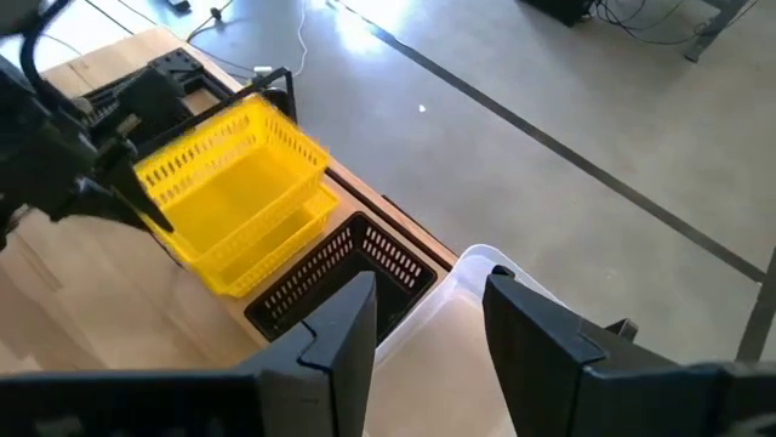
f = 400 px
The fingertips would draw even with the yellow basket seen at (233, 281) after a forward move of 0.287 m.
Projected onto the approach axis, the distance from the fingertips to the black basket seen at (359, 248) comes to 0.338 m.
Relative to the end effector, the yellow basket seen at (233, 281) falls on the left.
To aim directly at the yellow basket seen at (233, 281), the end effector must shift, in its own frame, down.
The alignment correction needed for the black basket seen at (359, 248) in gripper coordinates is 0.054 m left and 0.144 m down.
